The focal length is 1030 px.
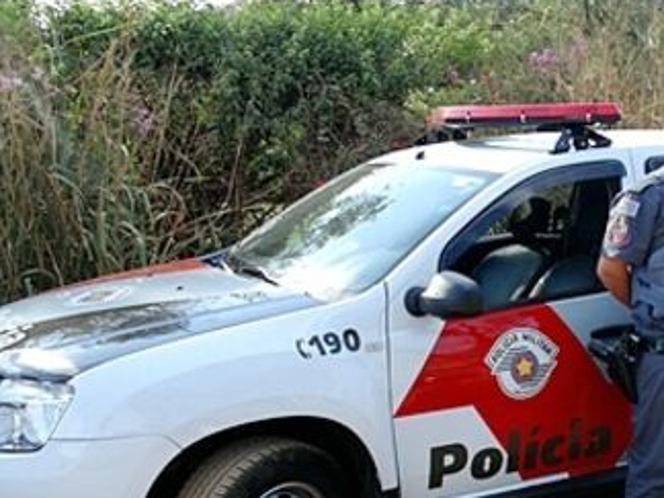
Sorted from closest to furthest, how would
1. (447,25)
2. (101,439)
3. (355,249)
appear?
(101,439)
(355,249)
(447,25)

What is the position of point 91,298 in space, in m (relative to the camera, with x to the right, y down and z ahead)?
(-0.87, 0.18, 3.92)

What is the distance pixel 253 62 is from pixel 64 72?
1.20m

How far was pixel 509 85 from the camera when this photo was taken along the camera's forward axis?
7947 mm

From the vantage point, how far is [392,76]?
7.34m

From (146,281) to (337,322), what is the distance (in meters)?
1.01

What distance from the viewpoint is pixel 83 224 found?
223 inches

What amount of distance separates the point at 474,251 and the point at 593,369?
623mm

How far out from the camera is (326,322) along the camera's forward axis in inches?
134

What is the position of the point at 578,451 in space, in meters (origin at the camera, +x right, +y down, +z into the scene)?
(0.91, 0.75, 3.72)

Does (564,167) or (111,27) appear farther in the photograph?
(111,27)

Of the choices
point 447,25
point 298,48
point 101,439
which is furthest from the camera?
point 447,25

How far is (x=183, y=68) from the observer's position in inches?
268

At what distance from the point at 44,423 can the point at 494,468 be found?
1.50m

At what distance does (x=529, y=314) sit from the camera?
3620mm

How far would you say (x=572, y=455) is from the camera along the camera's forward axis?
3714 millimetres

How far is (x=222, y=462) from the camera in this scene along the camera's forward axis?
3.29 meters

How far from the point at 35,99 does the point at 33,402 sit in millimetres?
2937

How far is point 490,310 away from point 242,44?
3.85 m

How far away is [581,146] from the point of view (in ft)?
13.0

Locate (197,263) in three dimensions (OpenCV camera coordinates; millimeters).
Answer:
(-546, 62, 4402)

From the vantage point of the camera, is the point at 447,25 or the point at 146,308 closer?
the point at 146,308

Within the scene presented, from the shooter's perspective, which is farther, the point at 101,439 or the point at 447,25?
the point at 447,25
